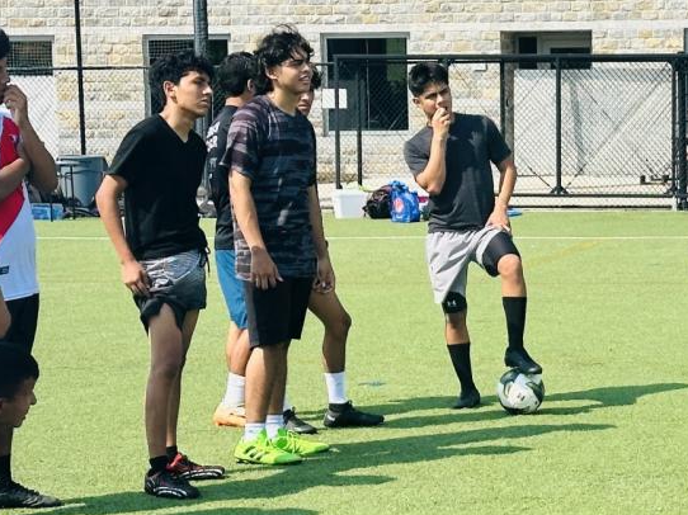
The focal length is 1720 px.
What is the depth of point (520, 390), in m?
9.51
